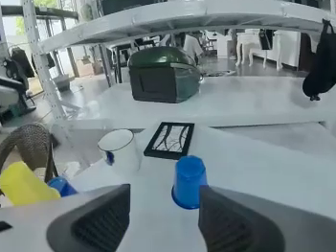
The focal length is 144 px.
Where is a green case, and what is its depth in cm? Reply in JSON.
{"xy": [164, 75], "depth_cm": 59.0}
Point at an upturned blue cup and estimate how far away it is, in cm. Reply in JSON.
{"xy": [190, 182], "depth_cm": 21.0}
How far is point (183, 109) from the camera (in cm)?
58.1
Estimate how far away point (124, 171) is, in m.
0.288
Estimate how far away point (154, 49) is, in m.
0.599
